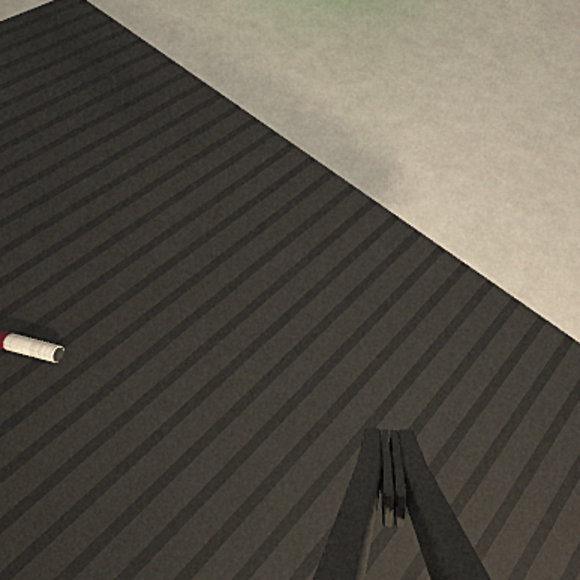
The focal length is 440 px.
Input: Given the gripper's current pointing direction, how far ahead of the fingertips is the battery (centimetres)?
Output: approx. 12.8 centimetres
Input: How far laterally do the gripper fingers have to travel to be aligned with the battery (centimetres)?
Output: left: 21.3 centimetres
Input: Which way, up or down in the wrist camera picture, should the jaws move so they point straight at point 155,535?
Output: down
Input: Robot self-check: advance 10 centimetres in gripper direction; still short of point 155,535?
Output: nope
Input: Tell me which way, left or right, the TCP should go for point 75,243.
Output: left
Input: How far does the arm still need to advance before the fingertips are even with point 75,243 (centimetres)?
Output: approx. 19.5 centimetres
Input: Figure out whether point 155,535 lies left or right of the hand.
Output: left
